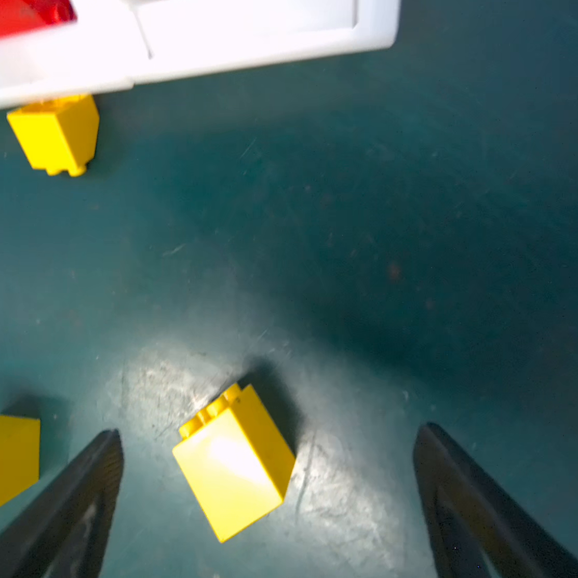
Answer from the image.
Please state how far the yellow lego located at (233, 455) has to travel left/right, up/down and forward/back, in directions relative to the camera, to get to the yellow brick located at (53, 125).
A: 95 millimetres to the left, 138 millimetres up and 38 millimetres forward
B: 95 millimetres to the right, 138 millimetres down and 38 millimetres forward
C: 95 millimetres to the left, 138 millimetres down and 38 millimetres forward
D: 95 millimetres to the right, 138 millimetres up and 38 millimetres forward
A
Is the yellow lego located at (233, 455) more than 70 millimetres wide from edge to edge?
A: Yes
B: No
B
